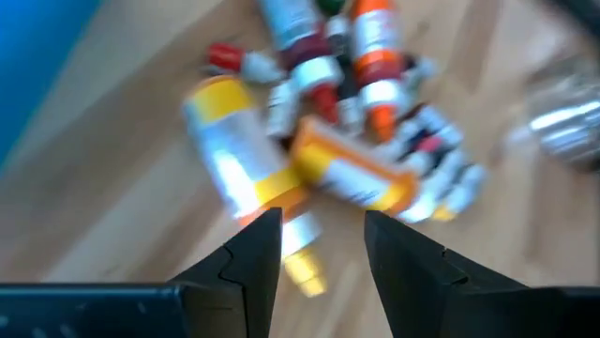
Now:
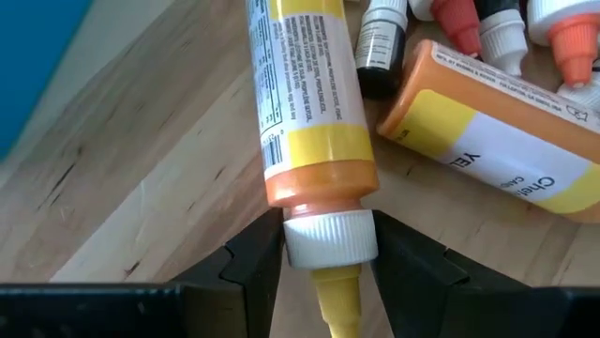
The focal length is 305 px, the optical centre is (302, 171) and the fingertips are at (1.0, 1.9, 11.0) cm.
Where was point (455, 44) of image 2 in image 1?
[324, 114]
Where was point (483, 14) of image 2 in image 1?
[338, 99]
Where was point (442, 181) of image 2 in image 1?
[319, 198]
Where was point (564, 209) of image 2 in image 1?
[383, 208]
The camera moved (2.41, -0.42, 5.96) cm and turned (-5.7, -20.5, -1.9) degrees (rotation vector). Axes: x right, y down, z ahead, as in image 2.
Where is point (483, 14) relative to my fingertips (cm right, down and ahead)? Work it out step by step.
Match in image 1: (338, 99)
Lens distortion: small
Without the rotation = (338, 99) rotated by (5.7, 20.5, 1.9) degrees = (466, 58)
Parallax in y = 58 - 14 = 44 px
Pixels from centre = 58 - 171 = -113 px
Depth = (focal length × move down - pixels from centre × move ahead) / parallax = (305 × (-0.42) - (-113) × 5.96) / 44 = (-128.1 - (-673.48)) / 44 = 545.38 / 44 = 12.4 cm
Right of the camera ≈ 7.5 cm
Down from the camera ≈ -6.5 cm
From the fingertips = (right, down, depth) - fingertips = (7.5, -6.5, 12.4) - (1.0, 1.9, 11.0) = (6.5, -8.4, 1.4) cm
Between the fingers? no
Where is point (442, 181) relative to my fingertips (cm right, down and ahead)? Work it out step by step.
Match in image 1: (319, 198)
Lens distortion: small, but the parallax is too slight for a reliable depth
Estimated depth ≈ 11.7 cm
Right of the camera = (x - centre x) × depth / focal length = (442 - 302) × 11.7 / 305 = 5.4 cm
Down from the camera = (y - centre y) × depth / focal length = (181 - 171) × 11.7 / 305 = 0.4 cm
From the fingertips = (right, down, depth) - fingertips = (5.4, 0.4, 11.7) - (1.0, 1.9, 11.0) = (4.4, -1.5, 0.7) cm
Between the fingers? maybe
